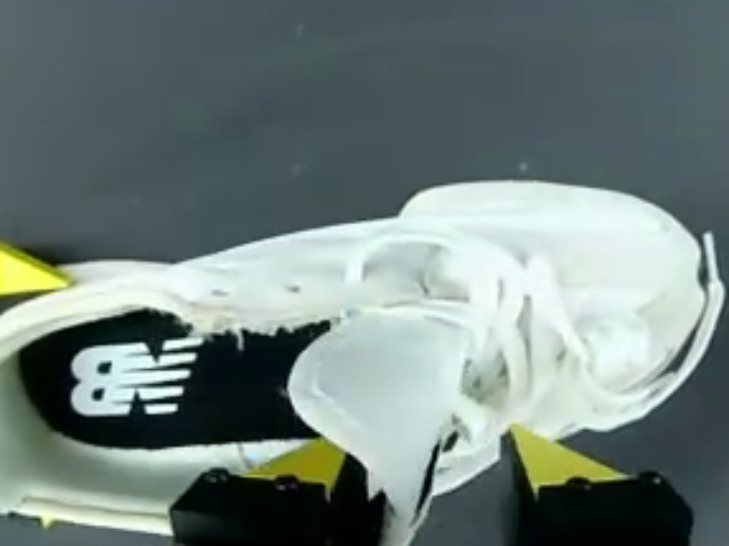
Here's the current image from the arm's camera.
[INFO] sensor-to-dark insole @ (140, 379) distance: 18.6 cm
[INFO] depth at the spot at (481, 123): 22.6 cm
[INFO] depth of the spot at (379, 8): 22.2 cm
[INFO] the spot at (204, 161) z-depth: 22.2 cm
